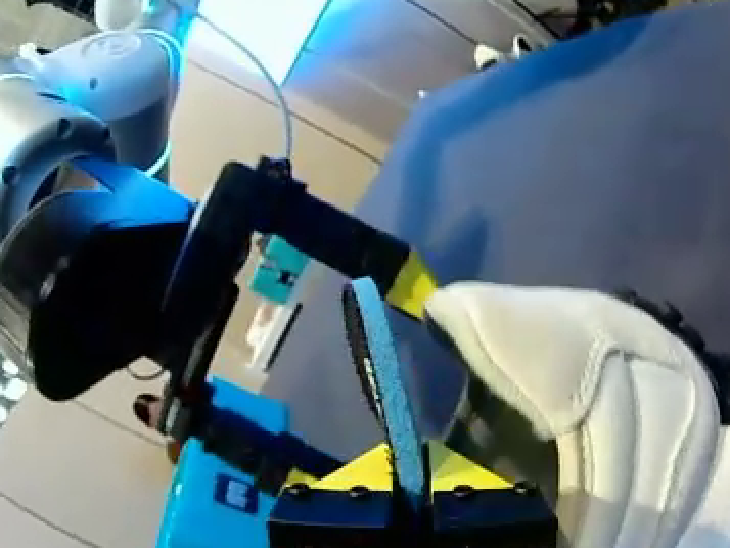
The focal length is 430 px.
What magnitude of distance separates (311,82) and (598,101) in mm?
1997

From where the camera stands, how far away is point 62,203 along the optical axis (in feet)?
0.37

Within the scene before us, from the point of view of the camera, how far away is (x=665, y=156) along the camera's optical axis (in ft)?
0.65

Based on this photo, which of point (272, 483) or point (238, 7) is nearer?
point (272, 483)

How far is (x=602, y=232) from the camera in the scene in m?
0.23

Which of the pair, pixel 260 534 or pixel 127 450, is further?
pixel 127 450

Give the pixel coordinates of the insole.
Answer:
(385, 371)

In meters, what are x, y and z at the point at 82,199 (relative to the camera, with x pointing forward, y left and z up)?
(0.121, 0.095, 0.025)

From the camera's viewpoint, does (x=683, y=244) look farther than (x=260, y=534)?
No

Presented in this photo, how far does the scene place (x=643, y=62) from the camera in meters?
0.25

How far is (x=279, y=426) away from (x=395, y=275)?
57.6 centimetres

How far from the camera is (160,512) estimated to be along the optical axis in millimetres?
1824

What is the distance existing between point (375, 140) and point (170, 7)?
6.080ft

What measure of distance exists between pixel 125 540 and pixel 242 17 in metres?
2.50

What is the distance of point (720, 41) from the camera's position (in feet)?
0.58

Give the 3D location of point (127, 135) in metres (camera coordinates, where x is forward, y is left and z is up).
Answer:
(0.262, 0.170, 0.096)

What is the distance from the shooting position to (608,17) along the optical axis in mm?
1603

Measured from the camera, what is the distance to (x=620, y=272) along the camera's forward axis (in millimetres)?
201
